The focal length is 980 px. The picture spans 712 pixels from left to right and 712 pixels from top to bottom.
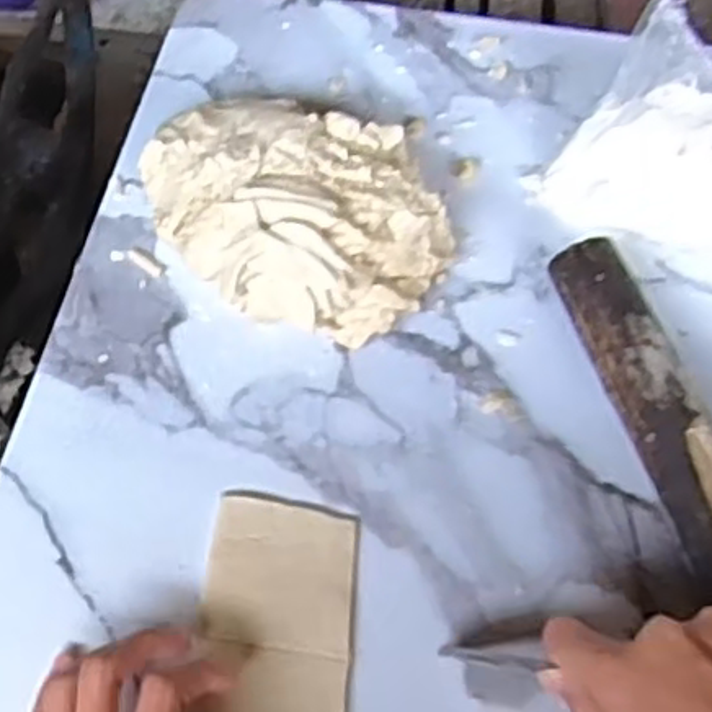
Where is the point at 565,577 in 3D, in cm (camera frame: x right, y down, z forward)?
(8.7, 9.5, 45.9)

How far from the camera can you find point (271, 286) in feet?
1.557

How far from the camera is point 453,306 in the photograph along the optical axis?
0.523 meters

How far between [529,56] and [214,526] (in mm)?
350

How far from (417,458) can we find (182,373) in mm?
121

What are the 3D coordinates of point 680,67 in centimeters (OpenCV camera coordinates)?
(15.0, -13.8, 49.0)

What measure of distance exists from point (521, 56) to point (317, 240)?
0.226m

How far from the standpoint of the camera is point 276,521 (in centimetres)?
45.4

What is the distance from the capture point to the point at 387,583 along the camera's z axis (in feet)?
1.466

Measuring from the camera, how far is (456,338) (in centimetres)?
51.4

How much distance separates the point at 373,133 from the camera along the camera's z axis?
515 millimetres

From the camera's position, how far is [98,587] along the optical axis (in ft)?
1.427

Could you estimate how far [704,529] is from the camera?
1.463 ft

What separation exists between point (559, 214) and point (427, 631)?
244 millimetres

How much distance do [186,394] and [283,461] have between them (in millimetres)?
59

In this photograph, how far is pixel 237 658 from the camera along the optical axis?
42.0cm

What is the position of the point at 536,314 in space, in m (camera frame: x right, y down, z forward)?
(0.088, -0.023, 0.523)
